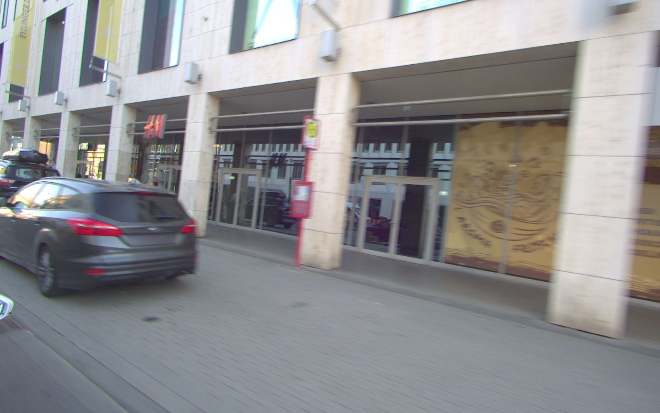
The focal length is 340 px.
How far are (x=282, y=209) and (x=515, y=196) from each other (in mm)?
13359

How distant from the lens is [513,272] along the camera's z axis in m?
8.47

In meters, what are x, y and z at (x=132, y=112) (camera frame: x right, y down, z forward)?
(-7.74, -3.88, 13.20)

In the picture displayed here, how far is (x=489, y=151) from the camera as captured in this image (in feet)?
29.2

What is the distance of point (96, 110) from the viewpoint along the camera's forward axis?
14.3 metres

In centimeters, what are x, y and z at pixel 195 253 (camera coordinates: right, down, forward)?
(-201, 53, 502)

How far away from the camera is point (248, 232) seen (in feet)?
44.7

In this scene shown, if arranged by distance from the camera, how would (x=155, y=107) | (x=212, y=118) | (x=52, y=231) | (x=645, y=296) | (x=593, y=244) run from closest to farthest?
(x=52, y=231) < (x=593, y=244) < (x=645, y=296) < (x=212, y=118) < (x=155, y=107)

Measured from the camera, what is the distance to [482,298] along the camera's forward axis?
6.47 metres

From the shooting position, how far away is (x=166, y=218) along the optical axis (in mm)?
4575

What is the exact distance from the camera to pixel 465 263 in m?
9.09

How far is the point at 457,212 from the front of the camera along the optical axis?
928 cm

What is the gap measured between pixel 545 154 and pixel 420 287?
4.57 m

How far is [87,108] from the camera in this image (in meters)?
14.5

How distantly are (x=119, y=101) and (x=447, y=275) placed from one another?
13.2 metres

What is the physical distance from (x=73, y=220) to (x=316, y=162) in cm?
483

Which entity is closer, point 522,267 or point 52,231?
point 52,231

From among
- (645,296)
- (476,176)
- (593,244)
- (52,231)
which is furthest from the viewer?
(476,176)

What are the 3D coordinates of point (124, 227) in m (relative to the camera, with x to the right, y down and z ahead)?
(-2.55, 0.14, 4.18)

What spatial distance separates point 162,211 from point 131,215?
1.30 ft

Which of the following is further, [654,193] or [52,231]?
[654,193]

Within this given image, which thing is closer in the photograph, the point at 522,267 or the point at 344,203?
the point at 344,203

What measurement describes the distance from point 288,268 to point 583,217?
5.41 metres
